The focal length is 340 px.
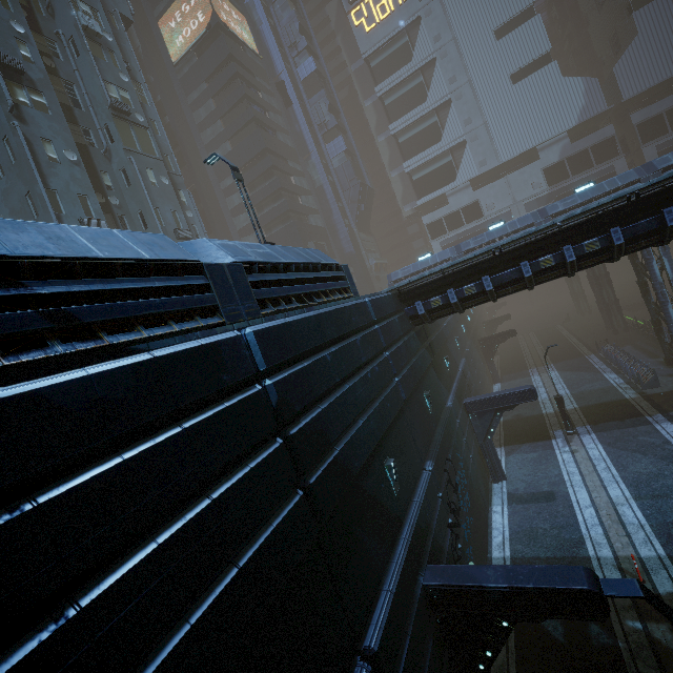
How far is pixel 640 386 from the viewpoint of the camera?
22812 mm

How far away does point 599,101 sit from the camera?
40.3 m

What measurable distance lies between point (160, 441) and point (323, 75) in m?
61.8

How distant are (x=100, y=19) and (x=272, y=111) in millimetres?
25177

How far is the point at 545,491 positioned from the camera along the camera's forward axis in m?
16.8

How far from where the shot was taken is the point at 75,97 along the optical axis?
72.2 feet

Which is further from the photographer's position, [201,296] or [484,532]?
[484,532]

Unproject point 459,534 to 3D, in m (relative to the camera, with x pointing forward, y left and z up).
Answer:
(11.41, -4.15, -6.72)

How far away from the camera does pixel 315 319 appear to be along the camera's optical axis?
771 cm

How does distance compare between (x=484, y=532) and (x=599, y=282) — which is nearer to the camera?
(x=484, y=532)

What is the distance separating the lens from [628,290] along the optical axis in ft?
179

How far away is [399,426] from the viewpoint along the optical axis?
10.5m

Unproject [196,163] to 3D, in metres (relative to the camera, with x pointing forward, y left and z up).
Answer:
(43.53, 18.16, 22.38)

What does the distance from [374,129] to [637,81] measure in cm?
3277

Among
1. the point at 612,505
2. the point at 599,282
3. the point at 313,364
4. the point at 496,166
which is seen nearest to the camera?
the point at 313,364

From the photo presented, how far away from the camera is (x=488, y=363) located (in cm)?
3469

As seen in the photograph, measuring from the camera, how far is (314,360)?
714cm

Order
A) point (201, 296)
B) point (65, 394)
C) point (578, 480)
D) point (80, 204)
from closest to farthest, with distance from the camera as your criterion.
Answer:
point (65, 394) < point (201, 296) < point (578, 480) < point (80, 204)

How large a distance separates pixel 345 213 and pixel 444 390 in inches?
1563

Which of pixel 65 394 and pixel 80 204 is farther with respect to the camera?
pixel 80 204

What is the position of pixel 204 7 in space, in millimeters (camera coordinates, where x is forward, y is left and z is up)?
(41500, 16276, 40527)

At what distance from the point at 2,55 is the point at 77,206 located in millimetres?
7992

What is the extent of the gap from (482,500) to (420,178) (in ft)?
155
